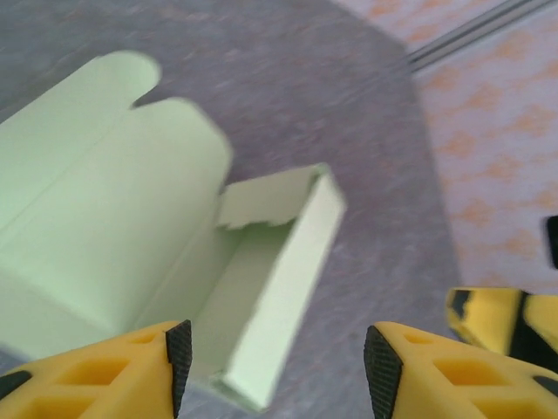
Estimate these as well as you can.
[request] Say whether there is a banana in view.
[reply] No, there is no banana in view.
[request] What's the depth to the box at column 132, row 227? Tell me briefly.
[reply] The box at column 132, row 227 sits 25.0cm from the camera.
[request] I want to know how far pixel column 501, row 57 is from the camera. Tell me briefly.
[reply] The depth of pixel column 501, row 57 is 63.0cm.
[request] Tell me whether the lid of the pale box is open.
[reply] Yes, the pale box's lid is open.
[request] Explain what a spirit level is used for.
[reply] A spirit level is used to check whether a surface is perfectly horizontal or vertical.
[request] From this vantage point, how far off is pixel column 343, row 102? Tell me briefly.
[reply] The depth of pixel column 343, row 102 is 48.1cm.
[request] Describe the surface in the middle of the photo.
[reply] A mottled grey surface
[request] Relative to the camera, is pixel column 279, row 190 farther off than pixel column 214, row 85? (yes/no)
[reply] no
